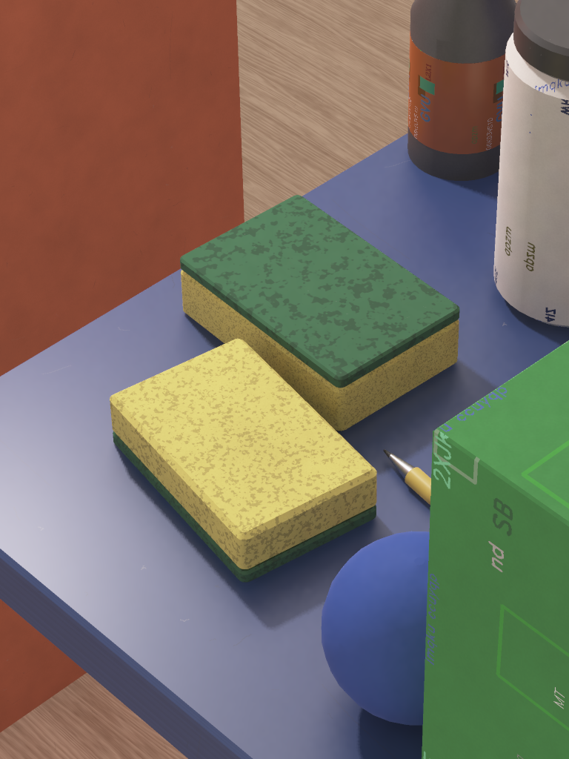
From the viewpoint of this photo, the sponge at (244, 459) is 894mm away.
Comparing how far the spot at pixel (87, 92) and the spot at pixel (122, 545) are from the camera, the farther is the spot at pixel (87, 92).
The actual distance between the sponge at (244, 459) and the spot at pixel (321, 276) is close to 106mm.
The spot at pixel (550, 515) has a depth from the camera of 633mm.
From where the picture was taken, the spot at pixel (321, 276) is about 965mm away.
From the look of it, the spot at pixel (53, 168) is 1474mm from the camera.
From where the picture was taken, the spot at pixel (224, 647) is about 858mm away.
Seen from the camera, the spot at pixel (304, 262) lies at a depth of 973mm.
